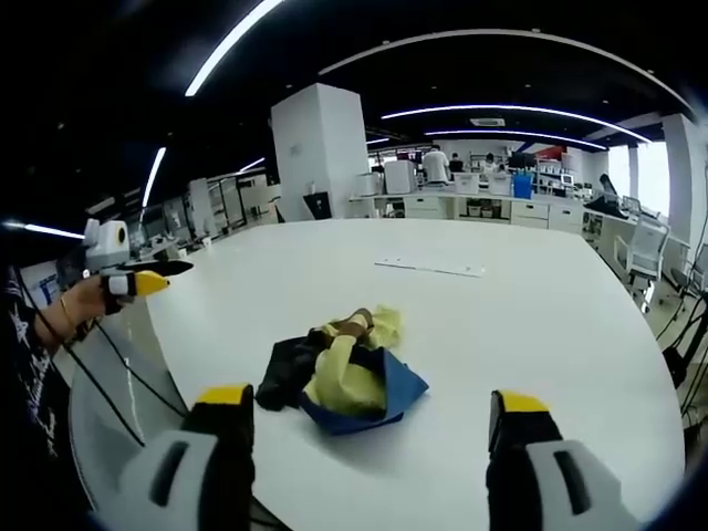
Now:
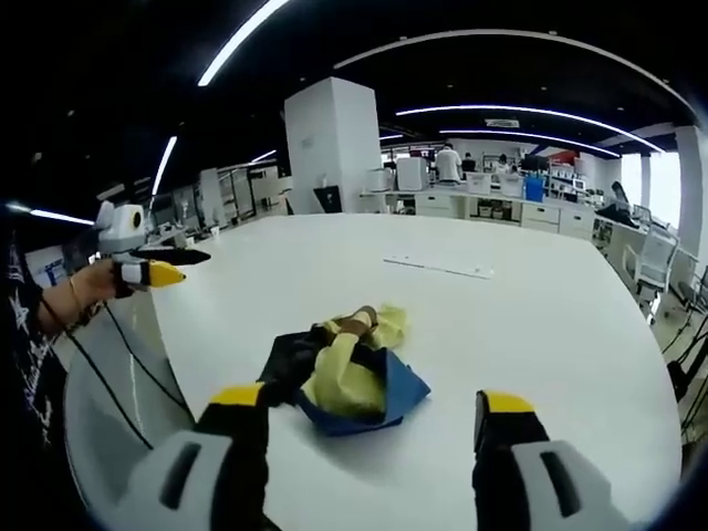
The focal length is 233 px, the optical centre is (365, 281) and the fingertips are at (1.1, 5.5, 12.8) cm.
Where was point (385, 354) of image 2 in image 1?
[383, 354]
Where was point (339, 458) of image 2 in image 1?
[343, 456]
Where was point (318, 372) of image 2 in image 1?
[318, 374]
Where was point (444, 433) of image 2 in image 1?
[444, 427]
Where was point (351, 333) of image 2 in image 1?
[348, 335]
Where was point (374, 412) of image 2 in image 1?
[375, 409]
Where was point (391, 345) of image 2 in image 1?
[387, 345]
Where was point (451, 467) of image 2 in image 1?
[454, 461]
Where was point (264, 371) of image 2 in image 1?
[266, 376]
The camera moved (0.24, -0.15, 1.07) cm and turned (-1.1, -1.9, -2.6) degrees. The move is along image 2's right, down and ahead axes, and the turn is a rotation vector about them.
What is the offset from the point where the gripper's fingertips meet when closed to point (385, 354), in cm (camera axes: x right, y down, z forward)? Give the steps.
In image 1: (383, 354)
Lens distortion: small
With the camera's turn undone = (383, 354) rotated by (1.1, 1.9, 2.6) degrees = (387, 350)
Shift in y = 350 − 354 = -4 px, too small to triangulate
Estimated depth ≈ 23.6 cm
Right of the camera ≈ 2.1 cm
Down from the camera ≈ 7.7 cm
Offset = (right, down, depth) − fingertips = (2.1, 7.7, 23.6) − (1.1, 5.5, 12.8) = (1.0, 2.2, 10.8) cm
Is that point where the fingertips would close? no
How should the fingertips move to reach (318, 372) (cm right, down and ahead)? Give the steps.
In image 1: (318, 374)
Lens distortion: small
With the camera's turn undone = (318, 374) rotated by (1.1, 1.9, 2.6) degrees = (322, 366)
Shift in y = 366 − 372 = -6 px, too small to triangulate
Estimated depth ≈ 22.4 cm
Right of the camera ≈ -4.9 cm
Down from the camera ≈ 9.4 cm
Offset = (right, down, depth) − fingertips = (-4.9, 9.4, 22.4) − (1.1, 5.5, 12.8) = (-6.0, 3.9, 9.6) cm
Is that point where the fingertips would close? no
